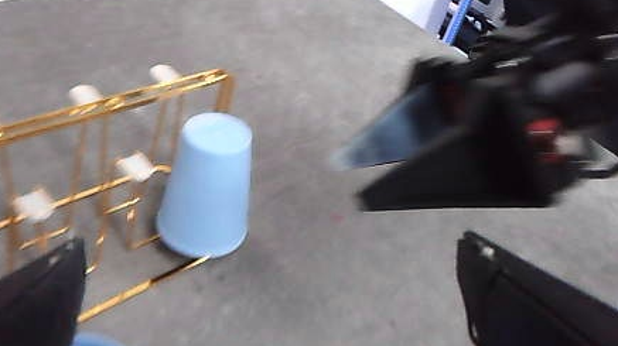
The blue cup near x=202, y=216 right of the gripper? Write 1 for yes and 0 for no. 0
how far ahead along the gripper direction is the blue cup near x=202, y=216
A rough figure will do. Still 375 millimetres.
